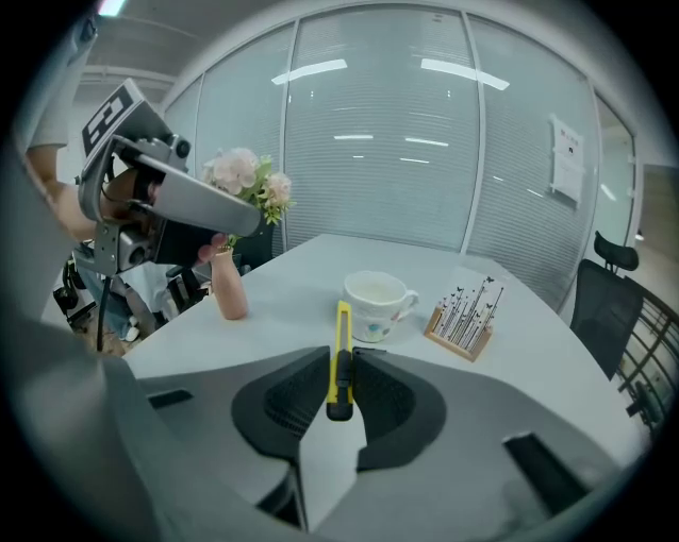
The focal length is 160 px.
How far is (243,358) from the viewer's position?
0.21 meters

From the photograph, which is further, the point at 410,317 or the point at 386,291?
the point at 410,317

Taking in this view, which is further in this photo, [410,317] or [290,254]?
[290,254]

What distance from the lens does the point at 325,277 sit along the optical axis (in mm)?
453

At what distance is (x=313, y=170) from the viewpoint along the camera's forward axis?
0.84 metres

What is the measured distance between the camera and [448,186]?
2.192ft

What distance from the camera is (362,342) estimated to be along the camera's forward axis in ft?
0.83

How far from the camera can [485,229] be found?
2.226 ft

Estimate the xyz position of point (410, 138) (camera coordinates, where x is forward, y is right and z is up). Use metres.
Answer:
(0.630, 0.357, 0.666)

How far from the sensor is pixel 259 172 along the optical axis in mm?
179

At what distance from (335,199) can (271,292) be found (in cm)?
70.3

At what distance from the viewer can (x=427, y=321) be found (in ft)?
0.99

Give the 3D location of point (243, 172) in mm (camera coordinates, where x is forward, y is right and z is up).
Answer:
(168, -124, 126)

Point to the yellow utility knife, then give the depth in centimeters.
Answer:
[340,357], 11.3 centimeters

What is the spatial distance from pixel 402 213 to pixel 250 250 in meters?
0.97

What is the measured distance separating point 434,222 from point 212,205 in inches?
36.33

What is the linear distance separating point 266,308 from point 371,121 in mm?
974

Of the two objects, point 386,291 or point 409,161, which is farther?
point 409,161
